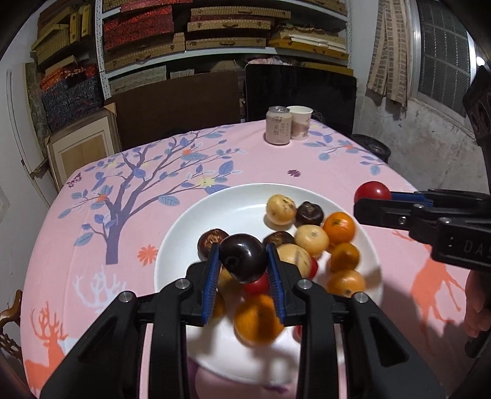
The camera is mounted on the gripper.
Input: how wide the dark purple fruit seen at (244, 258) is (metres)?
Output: 0.032
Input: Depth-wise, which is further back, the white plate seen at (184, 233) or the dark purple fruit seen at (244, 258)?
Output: white plate
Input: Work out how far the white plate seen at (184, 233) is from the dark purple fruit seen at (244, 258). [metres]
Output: 0.143
